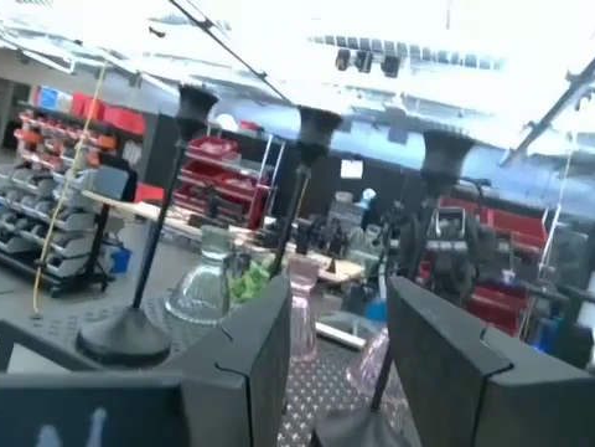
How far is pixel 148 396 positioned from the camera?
0.035 meters

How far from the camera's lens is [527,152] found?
13.480 feet

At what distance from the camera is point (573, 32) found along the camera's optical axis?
2527 mm

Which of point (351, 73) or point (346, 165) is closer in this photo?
point (351, 73)

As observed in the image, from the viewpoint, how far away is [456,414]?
0.220 feet

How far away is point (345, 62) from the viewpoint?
3.561 m

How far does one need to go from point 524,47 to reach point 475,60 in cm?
36.3

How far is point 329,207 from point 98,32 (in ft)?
10.192

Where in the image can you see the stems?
(308, 137)

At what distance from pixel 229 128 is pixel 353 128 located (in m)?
1.548

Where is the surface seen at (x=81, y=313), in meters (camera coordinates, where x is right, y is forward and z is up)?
(-0.184, 0.341, -0.076)

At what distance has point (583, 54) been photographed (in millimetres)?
2698

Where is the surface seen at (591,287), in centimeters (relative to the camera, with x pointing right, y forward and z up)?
(274.0, 364.3, -59.4)

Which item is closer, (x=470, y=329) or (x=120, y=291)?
(x=470, y=329)

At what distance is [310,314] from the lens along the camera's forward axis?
40.0 centimetres

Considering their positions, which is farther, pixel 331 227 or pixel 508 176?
pixel 508 176

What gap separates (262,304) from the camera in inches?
3.40

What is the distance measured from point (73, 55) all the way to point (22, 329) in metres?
5.516
